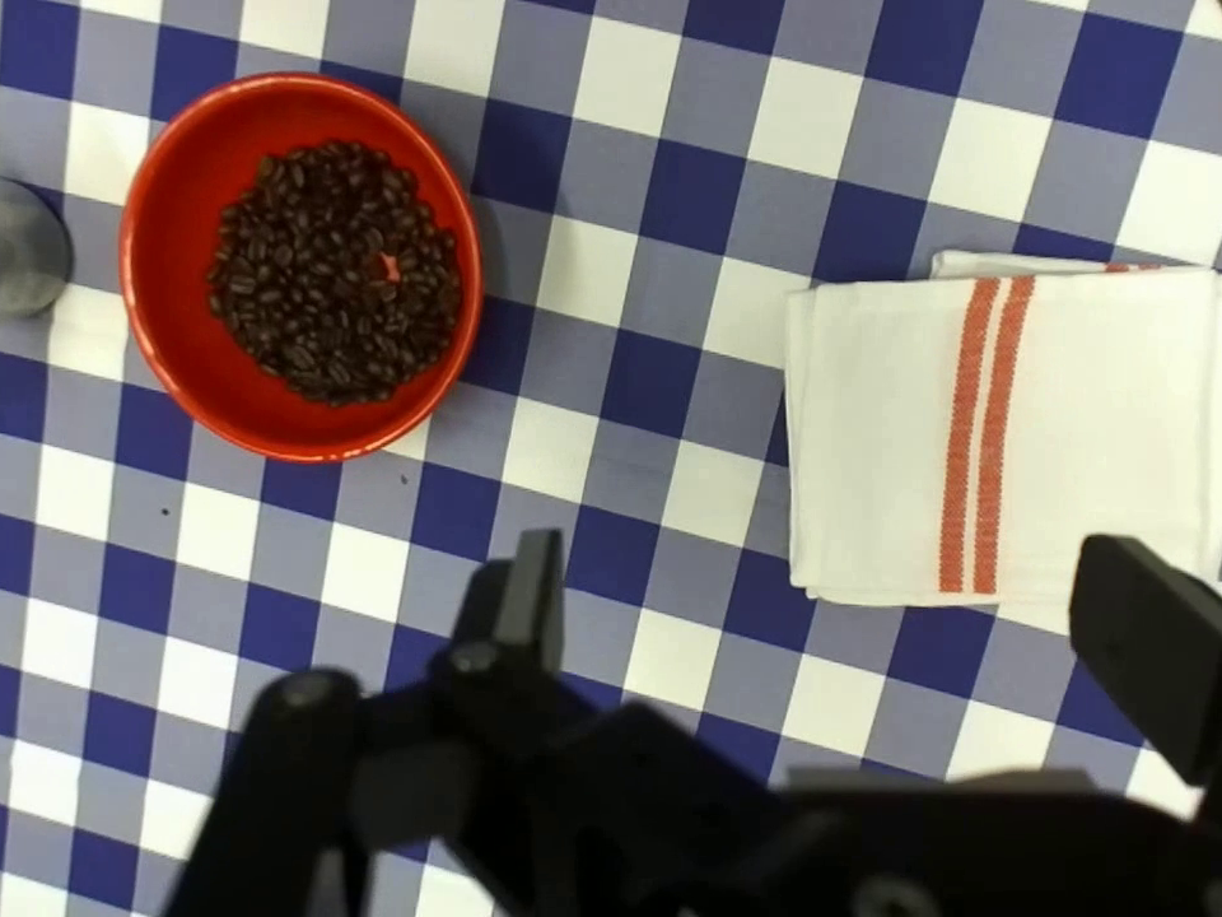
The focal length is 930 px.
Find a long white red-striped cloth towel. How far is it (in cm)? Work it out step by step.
Position in the image: (1020, 392)
Endpoints: (1027, 259), (1027, 600)
Apparent size = 600 - 259 = 341 px
Real size ≈ 15.2 cm
Depth = focal length * real size / apparent size = 930 * 15.2 / 341 = 41.5 cm
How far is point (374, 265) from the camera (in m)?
0.436
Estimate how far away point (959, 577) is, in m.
0.421
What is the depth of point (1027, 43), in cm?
39.2
